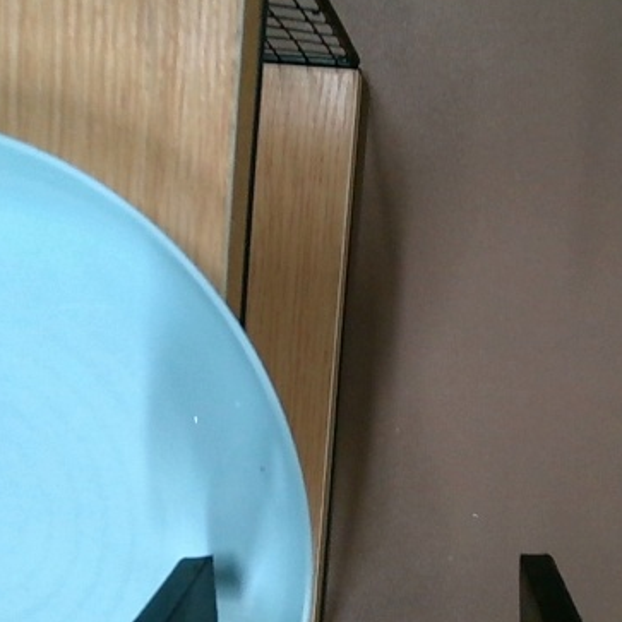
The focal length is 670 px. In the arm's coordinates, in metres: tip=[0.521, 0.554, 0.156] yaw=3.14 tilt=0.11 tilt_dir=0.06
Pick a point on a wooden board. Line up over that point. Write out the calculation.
Wooden board: pixel (47, 62)
Going straight down, the gripper lands at: (421, 419)
Error right in the picture ≈ -0.066 m
Error up in the picture ≈ 0.122 m
Picture right, in the arm's axes = (cos(yaw), sin(yaw)) = (cos(3.14), sin(3.14)) = (-1.000, 0.002)
Picture up, in the arm's axes = (-sin(yaw), cos(yaw)) = (-0.002, -1.000)
Move = error right · picture right + error up · picture up = -0.066 · (-1.000, 0.002) + 0.122 · (-0.002, -1.000) = (0.066, -0.122) m
Target = tip + move = (0.521, 0.554) + (0.066, -0.122) = (0.587, 0.432) m
Distance to move = √(0.066² + (-0.122)²) = 0.139 m
Already lined up (within 0.02 m)? 0.139 ≥ 0.02, so no
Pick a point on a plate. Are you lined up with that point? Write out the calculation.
Plate: pixel (28, 436)
Going straight down, the gripper lands at: (421, 419)
Error right in the picture ≈ -0.075 m
Error up in the picture ≈ 0.039 m (measured in the arm's xy plane; from this camera angle, the point appears below the landing spot)
Picture right, in the arm's axes = (cos(yaw), sin(yaw)) = (cos(3.14), sin(3.14)) = (-1.000, 0.002)
Picture up, in the arm's axes = (-sin(yaw), cos(yaw)) = (-0.002, -1.000)
Move = error right · picture right + error up · picture up = -0.075 · (-1.000, 0.002) + 0.039 · (-0.002, -1.000) = (0.075, -0.039) m
Target = tip + move = (0.521, 0.554) + (0.075, -0.039) = (0.596, 0.515) m
Distance to move = √(0.075² + (-0.039)²) = 0.085 m
Lined up (within 0.02 m)? 0.085 ≥ 0.02, so no
